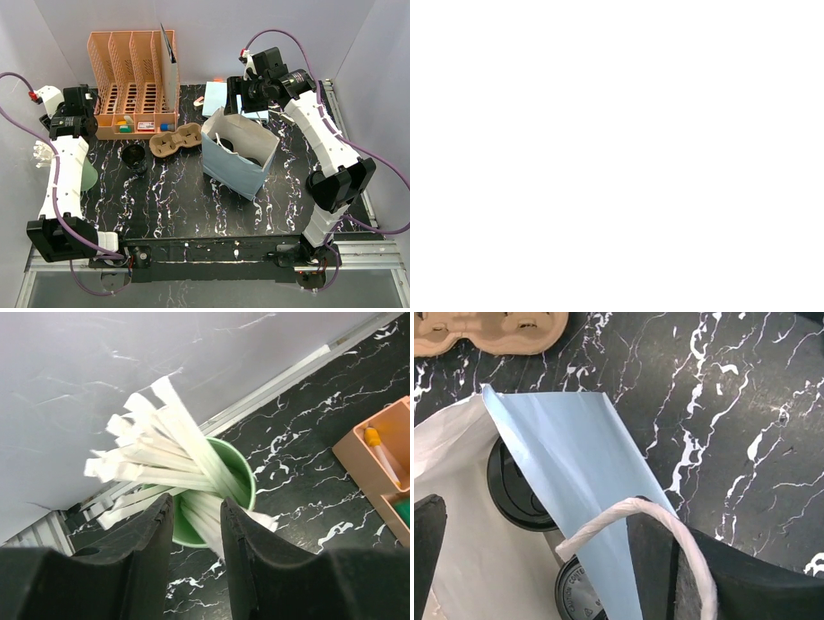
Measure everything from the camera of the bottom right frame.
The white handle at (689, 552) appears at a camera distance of 3.6 inches.
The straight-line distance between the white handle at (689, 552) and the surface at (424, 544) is 3.3 inches.
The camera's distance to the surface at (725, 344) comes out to 14.9 inches.
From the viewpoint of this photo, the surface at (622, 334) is 15.3 inches away.
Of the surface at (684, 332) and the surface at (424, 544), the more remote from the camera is the surface at (684, 332).
